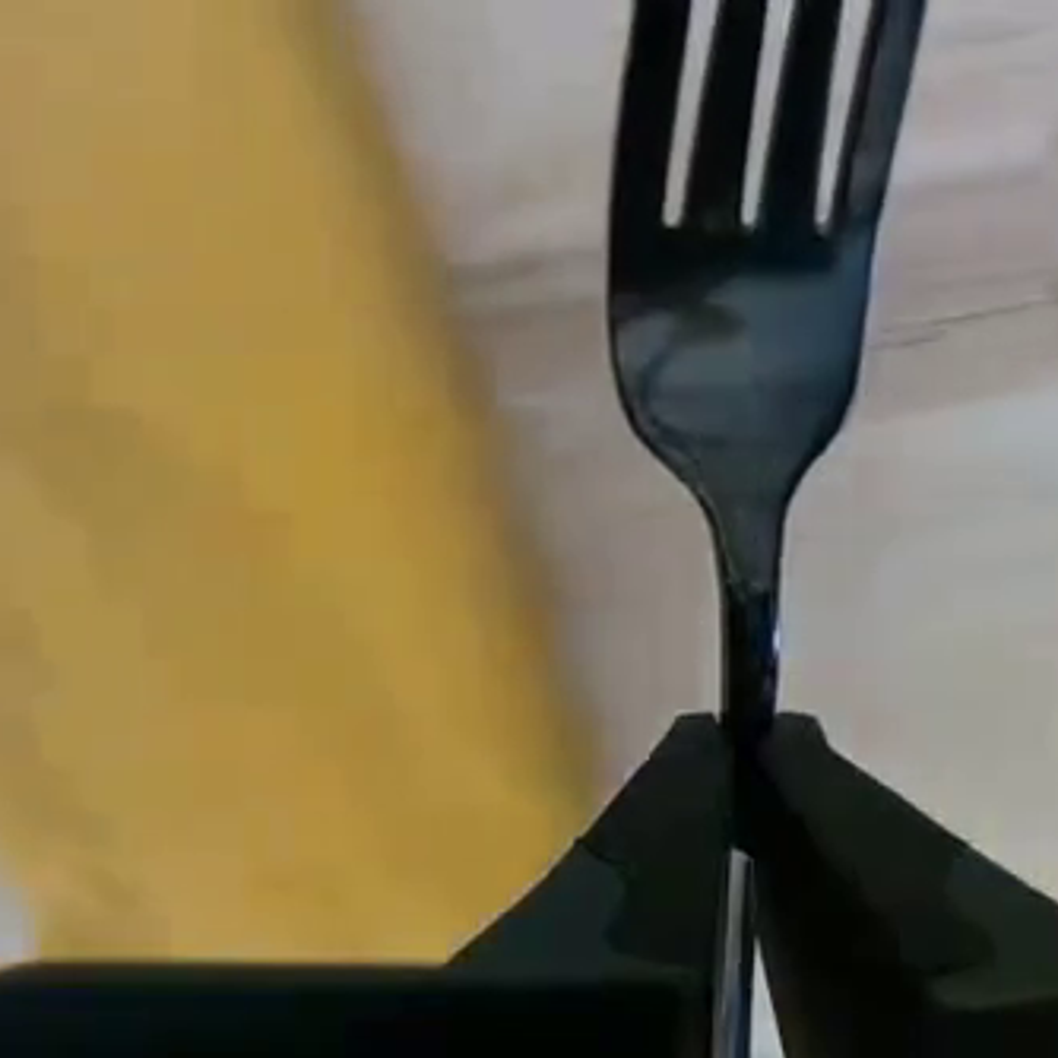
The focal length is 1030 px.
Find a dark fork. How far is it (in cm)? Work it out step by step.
Position in the image: (736, 289)
Endpoints: (615, 362), (846, 404)
Span in pixels = sqrt((846 - 615)^2 + (404 - 362)^2) = 235 px
True span: about 2.4 cm
Distance from the camera = focal length * true span / span in pixels = 1030 * 2.4 / 235 = 10.5 cm
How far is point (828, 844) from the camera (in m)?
0.073
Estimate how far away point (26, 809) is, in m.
0.220
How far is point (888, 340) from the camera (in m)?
0.182
